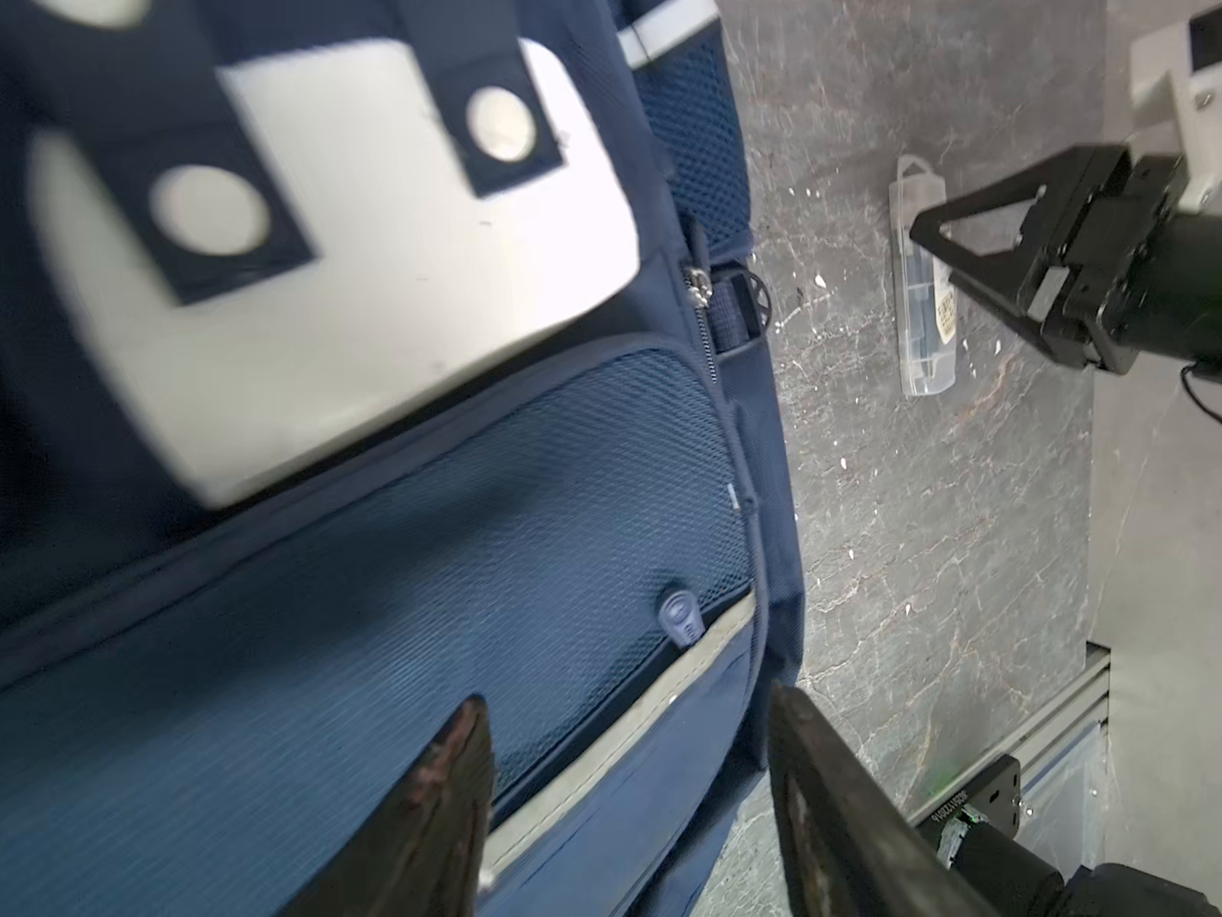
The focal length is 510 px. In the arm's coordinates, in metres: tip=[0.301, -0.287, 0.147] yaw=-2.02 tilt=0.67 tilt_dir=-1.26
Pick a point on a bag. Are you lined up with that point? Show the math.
Bag: at (343, 403)
Where the gripper would land if lowered vertically: (536, 639)
Offset right in the picture ≈ -0.044 m
Offset up in the picture ≈ 0.057 m
Picture right, in the arm's axes = (cos(yaw), sin(yaw)) = (cos(-2.02), sin(-2.02)) = (-0.434, -0.901)
Picture up, in the arm's axes = (-sin(yaw), cos(yaw)) = (0.901, -0.434)
Move = offset right * picture right + offset up * picture up = -0.044 * (-0.434, -0.901) + 0.057 * (0.901, -0.434) = (0.070, 0.015) m
Target = tip + move = (0.301, -0.287) + (0.070, 0.015) = (0.371, -0.272) m
Distance to move = sqrt(0.070^2 + 0.015^2) = 0.072 m
Lined up (within 0.02 m)? 0.072 >= 0.02, so no
